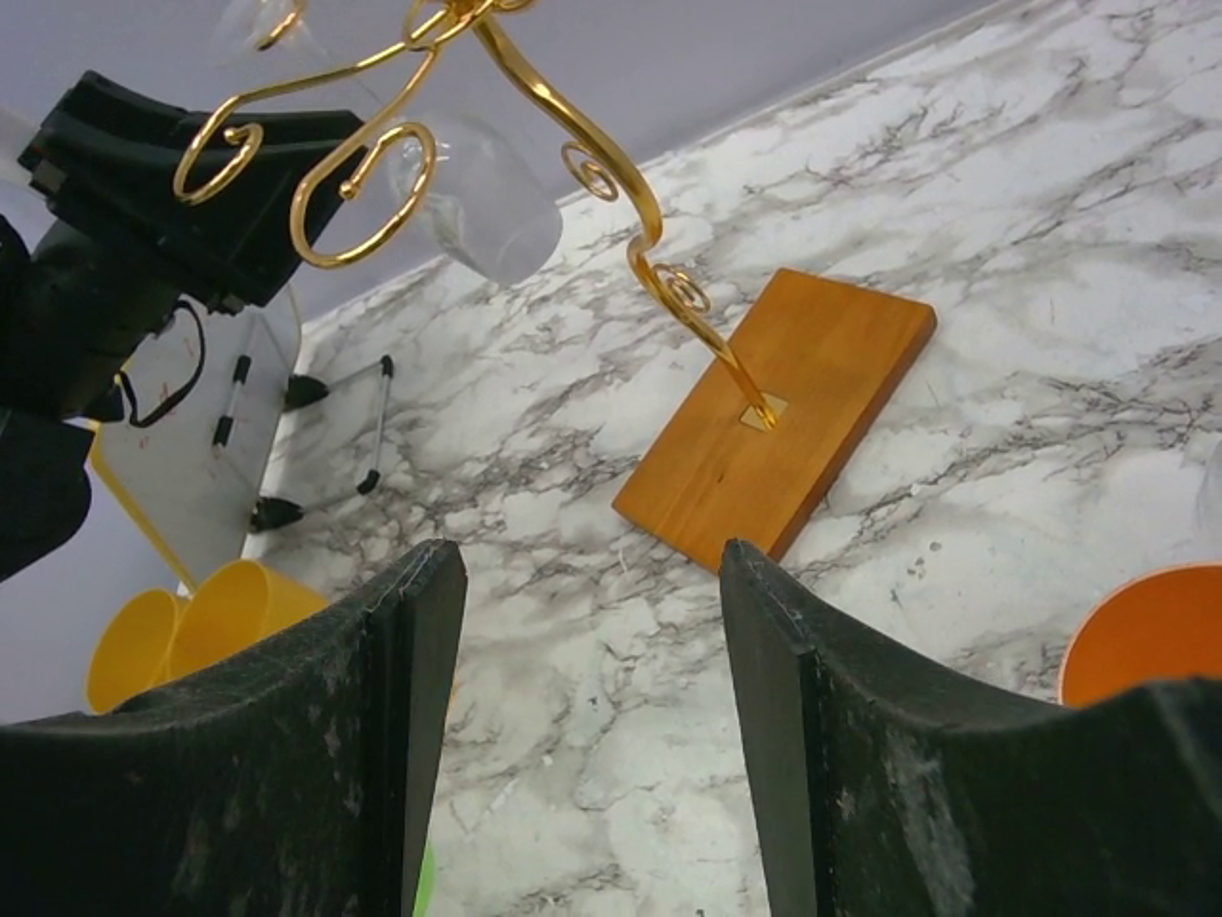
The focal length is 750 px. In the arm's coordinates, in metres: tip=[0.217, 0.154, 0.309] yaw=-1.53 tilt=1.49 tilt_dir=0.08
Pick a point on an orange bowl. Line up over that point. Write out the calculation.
Orange bowl: pixel (1156, 629)
Going straight down, the gripper lands at: (917, 803)
Gap right in the image: about 0.104 m
Gap up in the image: about 0.013 m
Image right, in the arm's axes = (cos(yaw), sin(yaw)) = (cos(-1.53), sin(-1.53)) = (0.041, -0.999)
Image up, in the arm's axes = (-sin(yaw), cos(yaw)) = (0.999, 0.041)
Move = gap right * image right + gap up * image up = 0.104 * (0.041, -0.999) + 0.013 * (0.999, 0.041) = (0.017, -0.103) m
Goal = tip + move = (0.217, 0.154) + (0.017, -0.103) = (0.234, 0.051) m
Length of the move = sqrt(0.017^2 + (-0.103)^2) = 0.104 m
Lined up already (within 0.02 m)? 0.104 >= 0.02, so no
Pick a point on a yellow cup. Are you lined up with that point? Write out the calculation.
Yellow cup: pixel (249, 602)
Going straight down, the gripper lands at: (917, 803)
Gap right in the image: about -0.337 m
Gap up in the image: about 0.125 m
Image right, in the arm's axes = (cos(yaw), sin(yaw)) = (cos(-1.53), sin(-1.53)) = (0.041, -0.999)
Image up, in the arm's axes = (-sin(yaw), cos(yaw)) = (0.999, 0.041)
Move = gap right * image right + gap up * image up = -0.337 * (0.041, -0.999) + 0.125 * (0.999, 0.041) = (0.111, 0.342) m
Goal = tip + move = (0.217, 0.154) + (0.111, 0.342) = (0.328, 0.496) m
Length of the move = sqrt(0.111^2 + 0.342^2) = 0.360 m
Lined up (within 0.02 m)? 0.360 >= 0.02, so no
